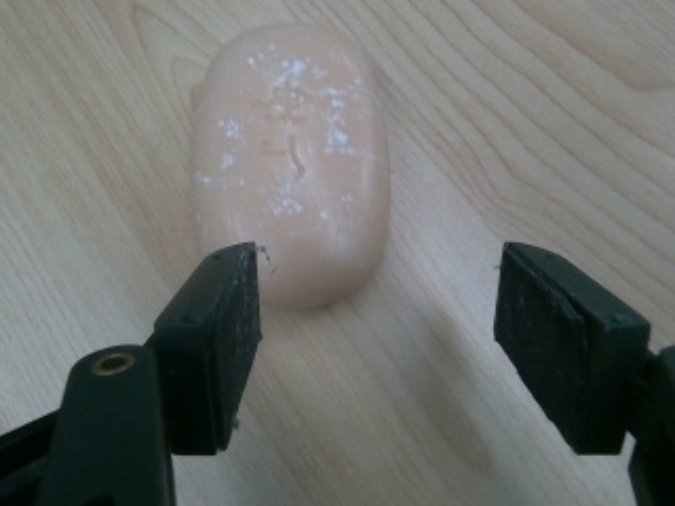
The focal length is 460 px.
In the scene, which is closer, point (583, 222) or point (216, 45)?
point (583, 222)

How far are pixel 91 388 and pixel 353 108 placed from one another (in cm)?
9.7

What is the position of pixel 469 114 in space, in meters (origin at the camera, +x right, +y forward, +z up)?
(0.045, 0.154, 0.047)

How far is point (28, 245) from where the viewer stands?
15.3cm

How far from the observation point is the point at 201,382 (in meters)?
0.068

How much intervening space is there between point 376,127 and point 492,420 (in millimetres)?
88

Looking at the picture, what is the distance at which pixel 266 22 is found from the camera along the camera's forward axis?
0.560 feet

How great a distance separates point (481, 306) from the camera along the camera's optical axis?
0.136 meters

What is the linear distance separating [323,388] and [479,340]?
4.7 centimetres

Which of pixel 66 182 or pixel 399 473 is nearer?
pixel 399 473

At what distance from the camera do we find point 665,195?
0.141 m

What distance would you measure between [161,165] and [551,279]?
0.129 metres

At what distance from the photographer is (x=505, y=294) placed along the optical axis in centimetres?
9.6

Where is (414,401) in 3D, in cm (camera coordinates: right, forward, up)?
(2.2, 12.9, -4.2)

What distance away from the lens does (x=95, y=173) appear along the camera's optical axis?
0.519ft

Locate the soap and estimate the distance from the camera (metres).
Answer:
[292, 159], 0.123 metres

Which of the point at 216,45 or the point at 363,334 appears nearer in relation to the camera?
the point at 363,334

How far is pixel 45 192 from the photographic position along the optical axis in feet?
0.517
